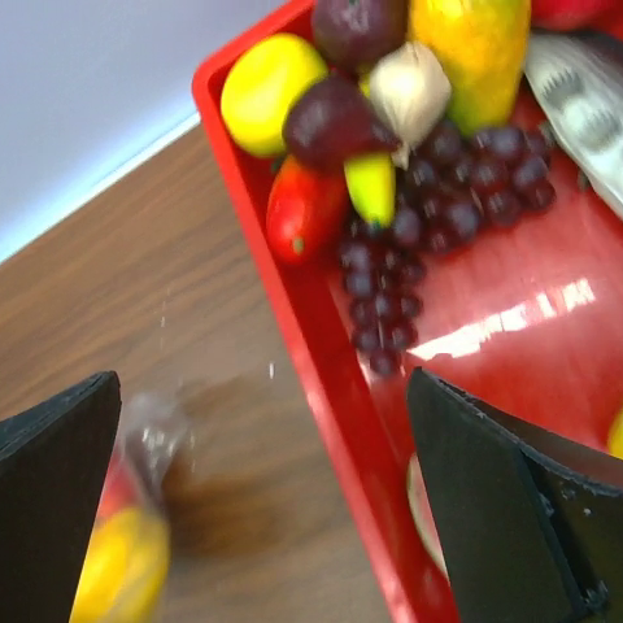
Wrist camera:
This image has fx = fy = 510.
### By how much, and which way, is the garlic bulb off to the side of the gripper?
78 mm to the right.

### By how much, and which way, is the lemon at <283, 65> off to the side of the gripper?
12 mm to the right.

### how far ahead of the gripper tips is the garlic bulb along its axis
Approximately 188 mm.

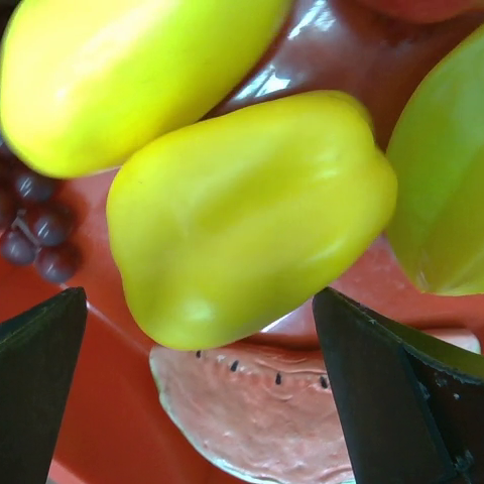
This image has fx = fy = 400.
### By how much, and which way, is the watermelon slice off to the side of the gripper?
26 mm to the right.

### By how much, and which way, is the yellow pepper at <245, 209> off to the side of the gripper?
13 mm to the right.

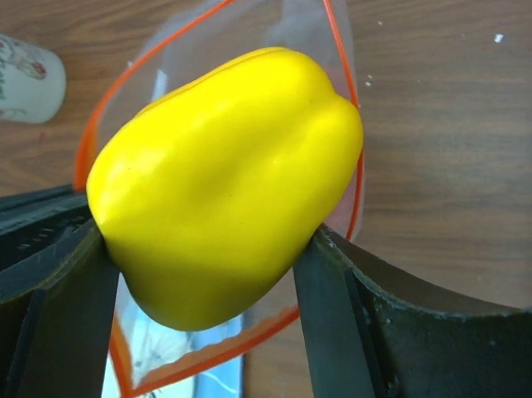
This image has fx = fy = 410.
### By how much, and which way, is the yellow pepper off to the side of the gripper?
3 mm to the right.

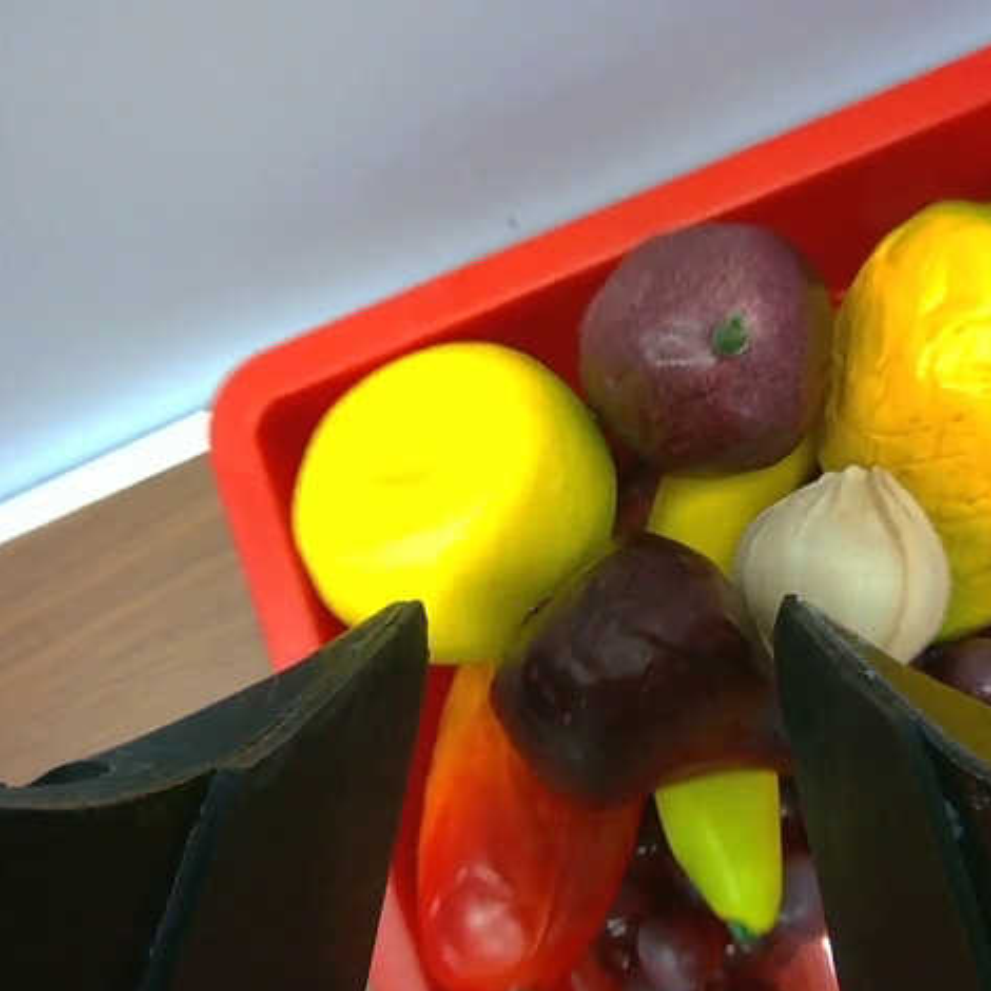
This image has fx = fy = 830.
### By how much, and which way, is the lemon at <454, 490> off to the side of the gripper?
30 mm to the left.

